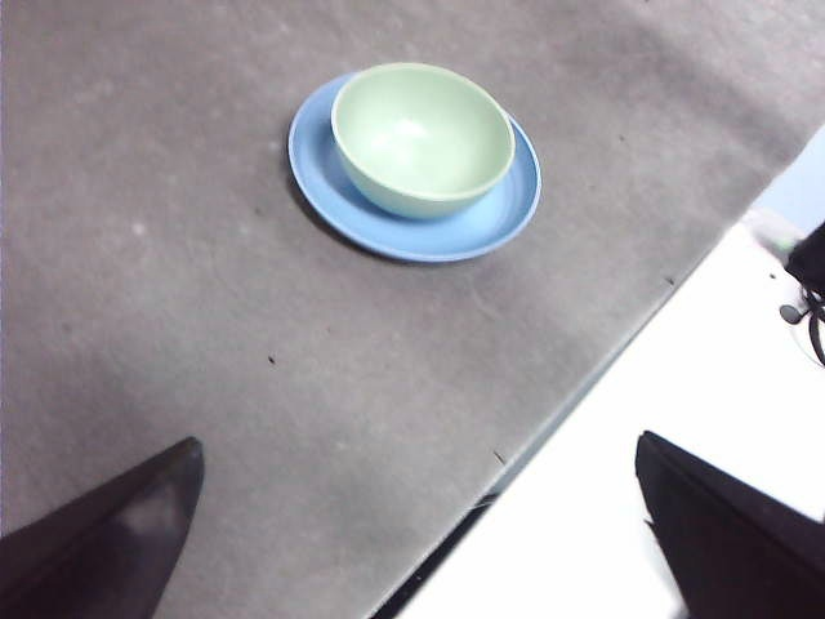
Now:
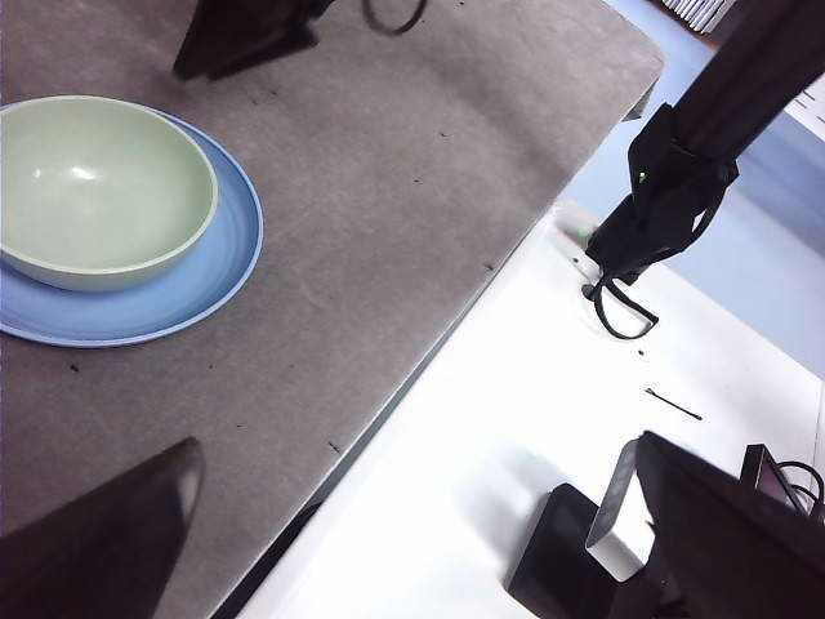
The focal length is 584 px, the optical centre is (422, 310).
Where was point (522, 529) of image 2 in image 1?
hidden
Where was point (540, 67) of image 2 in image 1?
[735, 63]
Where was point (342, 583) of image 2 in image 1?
[503, 595]
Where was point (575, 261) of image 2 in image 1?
[772, 277]
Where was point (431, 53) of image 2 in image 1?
[612, 54]
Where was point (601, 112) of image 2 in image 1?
[805, 111]
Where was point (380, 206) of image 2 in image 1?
[553, 214]
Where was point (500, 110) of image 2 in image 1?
[687, 110]
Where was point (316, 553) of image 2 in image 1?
[478, 561]
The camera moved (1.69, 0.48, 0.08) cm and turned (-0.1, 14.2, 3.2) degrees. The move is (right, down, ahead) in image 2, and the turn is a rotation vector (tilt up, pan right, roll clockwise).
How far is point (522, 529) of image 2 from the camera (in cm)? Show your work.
Same point in image 1: hidden, so can't triangulate
Depth ~ 39.7 cm
